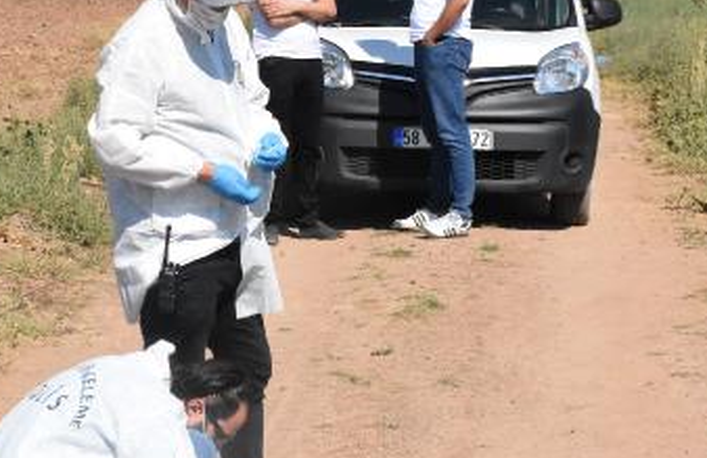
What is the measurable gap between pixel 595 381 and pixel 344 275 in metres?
2.82

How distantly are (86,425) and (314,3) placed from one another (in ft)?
21.7

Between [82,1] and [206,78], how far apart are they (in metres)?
40.9

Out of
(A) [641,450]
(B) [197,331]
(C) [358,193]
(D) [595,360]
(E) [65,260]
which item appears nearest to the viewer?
(B) [197,331]

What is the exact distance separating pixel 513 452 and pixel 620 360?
164 centimetres

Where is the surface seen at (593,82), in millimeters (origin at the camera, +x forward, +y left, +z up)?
(12629, -1570, 960)

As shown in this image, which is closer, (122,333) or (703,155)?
(122,333)

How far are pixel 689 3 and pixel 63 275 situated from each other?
21.0m

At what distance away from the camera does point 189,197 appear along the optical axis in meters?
5.96

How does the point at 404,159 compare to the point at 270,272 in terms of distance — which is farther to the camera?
the point at 404,159

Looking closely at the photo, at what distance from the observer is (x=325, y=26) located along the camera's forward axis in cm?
1288

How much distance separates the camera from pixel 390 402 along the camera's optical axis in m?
8.34

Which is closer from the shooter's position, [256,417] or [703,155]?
[256,417]

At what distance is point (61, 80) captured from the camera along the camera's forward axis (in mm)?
23598

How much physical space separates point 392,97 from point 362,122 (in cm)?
25

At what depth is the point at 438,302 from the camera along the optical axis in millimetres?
10311

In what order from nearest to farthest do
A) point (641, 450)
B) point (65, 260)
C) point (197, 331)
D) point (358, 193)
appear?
point (197, 331), point (641, 450), point (65, 260), point (358, 193)

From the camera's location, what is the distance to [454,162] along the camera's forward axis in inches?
471

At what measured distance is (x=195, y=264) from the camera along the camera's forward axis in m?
6.01

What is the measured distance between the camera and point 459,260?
11.5 metres

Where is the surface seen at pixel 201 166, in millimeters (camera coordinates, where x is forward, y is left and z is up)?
(5835, 463, 191)

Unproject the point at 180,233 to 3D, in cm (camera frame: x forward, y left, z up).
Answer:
(596, 54, -1)

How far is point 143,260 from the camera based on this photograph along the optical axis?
6.00 m
